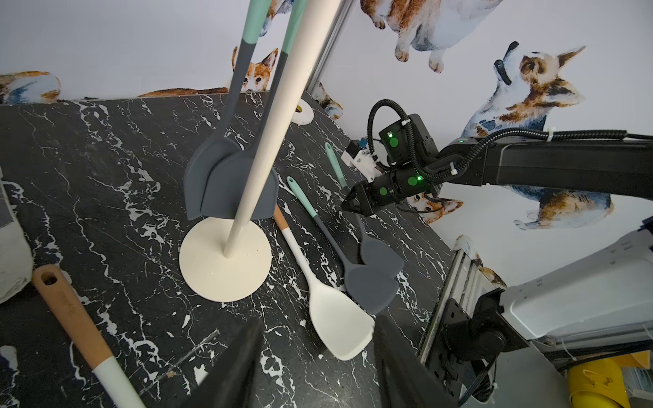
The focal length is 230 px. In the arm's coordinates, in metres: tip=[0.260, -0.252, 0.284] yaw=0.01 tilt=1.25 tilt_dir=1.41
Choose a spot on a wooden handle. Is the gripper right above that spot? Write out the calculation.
Wooden handle: pixel (48, 279)
Going straight down, the gripper lands at: (216, 387)
Error right in the image: about -0.207 m
Error up in the image: about 0.082 m
Image right, in the arm's axes = (cos(yaw), sin(yaw)) = (cos(0.01), sin(0.01)) = (1.000, 0.010)
Image up, in the arm's axes = (-sin(yaw), cos(yaw)) = (-0.010, 1.000)
Move = error right * image right + error up * image up = -0.207 * (1.000, 0.010) + 0.082 * (-0.010, 1.000) = (-0.208, 0.080) m
Target = tip + move = (0.260, -0.252) + (-0.208, 0.080) = (0.052, -0.172) m
Length of the move = sqrt((-0.208)^2 + 0.080^2) = 0.223 m
Lined up (within 0.02 m)? 0.223 >= 0.02, so no
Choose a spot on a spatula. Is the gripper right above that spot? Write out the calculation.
Spatula: pixel (372, 289)
Going straight down, the gripper lands at: (216, 387)
Error right in the image: about 0.257 m
Error up in the image: about 0.157 m
Image right, in the arm's axes = (cos(yaw), sin(yaw)) = (cos(0.01), sin(0.01)) = (1.000, 0.010)
Image up, in the arm's axes = (-sin(yaw), cos(yaw)) = (-0.010, 1.000)
Move = error right * image right + error up * image up = 0.257 * (1.000, 0.010) + 0.157 * (-0.010, 1.000) = (0.255, 0.160) m
Target = tip + move = (0.260, -0.252) + (0.255, 0.160) = (0.515, -0.092) m
Length of the move = sqrt(0.255^2 + 0.160^2) = 0.301 m
Lined up (within 0.02 m)? 0.301 >= 0.02, so no
